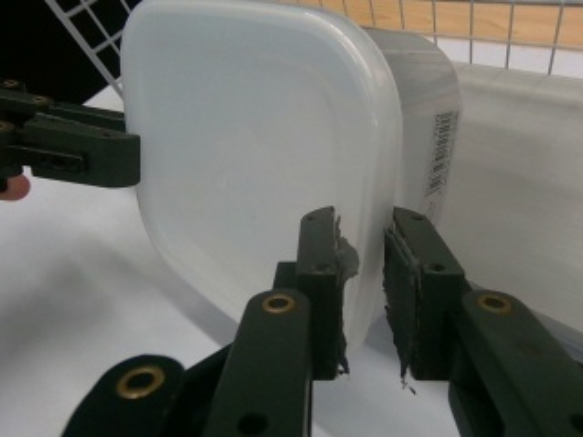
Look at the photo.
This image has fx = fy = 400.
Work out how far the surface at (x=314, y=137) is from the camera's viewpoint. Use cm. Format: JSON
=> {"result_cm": 10.6}
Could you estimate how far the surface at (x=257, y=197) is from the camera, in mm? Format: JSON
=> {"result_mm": 144}
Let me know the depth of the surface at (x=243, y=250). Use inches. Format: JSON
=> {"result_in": 6.5}
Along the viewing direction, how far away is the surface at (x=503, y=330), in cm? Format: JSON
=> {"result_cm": 6.0}
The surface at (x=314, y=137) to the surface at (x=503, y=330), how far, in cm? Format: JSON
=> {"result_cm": 6.7}
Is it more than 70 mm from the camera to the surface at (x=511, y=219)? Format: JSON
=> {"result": true}
